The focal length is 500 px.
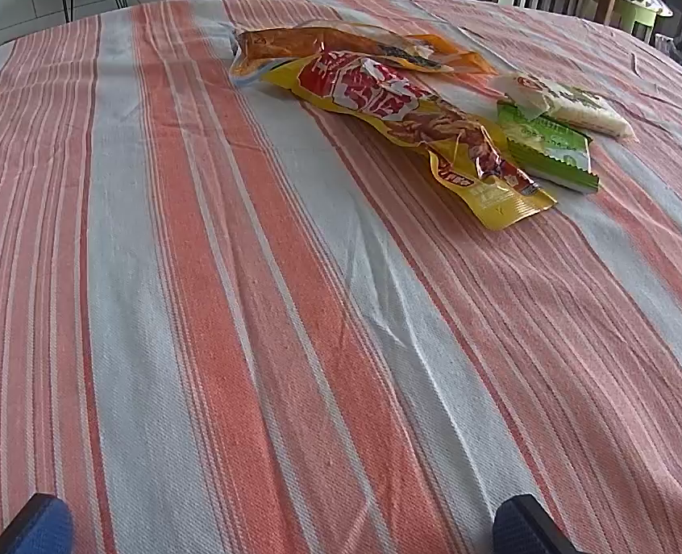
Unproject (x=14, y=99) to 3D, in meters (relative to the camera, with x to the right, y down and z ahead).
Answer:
(-0.207, -0.127, 0.262)

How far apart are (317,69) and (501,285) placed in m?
0.153

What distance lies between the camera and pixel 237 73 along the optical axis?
0.269 metres

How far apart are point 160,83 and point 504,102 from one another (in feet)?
0.645

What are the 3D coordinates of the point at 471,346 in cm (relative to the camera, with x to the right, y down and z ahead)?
(4.0, 2.0, 14.8)

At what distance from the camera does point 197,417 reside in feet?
0.401

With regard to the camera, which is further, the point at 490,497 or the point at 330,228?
the point at 330,228

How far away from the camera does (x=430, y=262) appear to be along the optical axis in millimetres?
173

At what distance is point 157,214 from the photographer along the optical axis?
0.589 feet

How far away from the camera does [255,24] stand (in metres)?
0.351

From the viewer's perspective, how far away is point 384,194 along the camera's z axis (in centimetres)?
20.0

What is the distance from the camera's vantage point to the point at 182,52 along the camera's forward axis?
305 mm

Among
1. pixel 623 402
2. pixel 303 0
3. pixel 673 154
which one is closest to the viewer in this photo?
pixel 623 402

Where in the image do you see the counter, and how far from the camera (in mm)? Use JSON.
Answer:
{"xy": [193, 366], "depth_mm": 133}

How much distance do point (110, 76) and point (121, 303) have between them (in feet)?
0.677

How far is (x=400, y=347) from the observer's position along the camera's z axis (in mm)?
145

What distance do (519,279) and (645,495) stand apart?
86 mm

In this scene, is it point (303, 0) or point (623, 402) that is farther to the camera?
point (303, 0)

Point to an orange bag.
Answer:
(338, 43)
